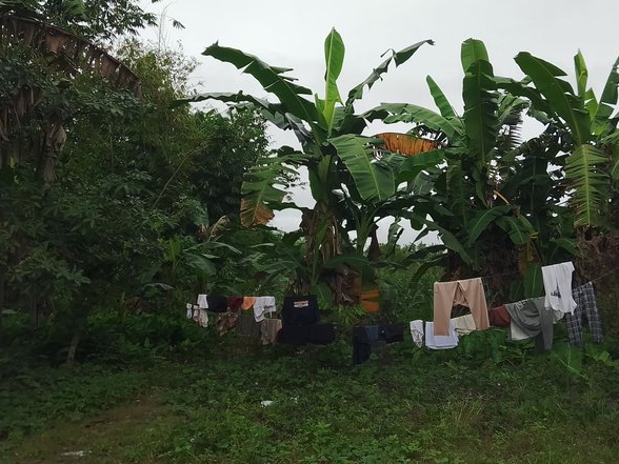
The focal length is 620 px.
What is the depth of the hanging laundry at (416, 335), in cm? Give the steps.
Edges: (416, 319), (418, 347)
Physical size ≈ 35.2 cm
Size in pixels = √((418 − 416)² + (347 − 319)²) = 28 px
Depth = focal length × physical size ÷ size in pixels = 620 × 35.2 ÷ 28 = 779.4 cm
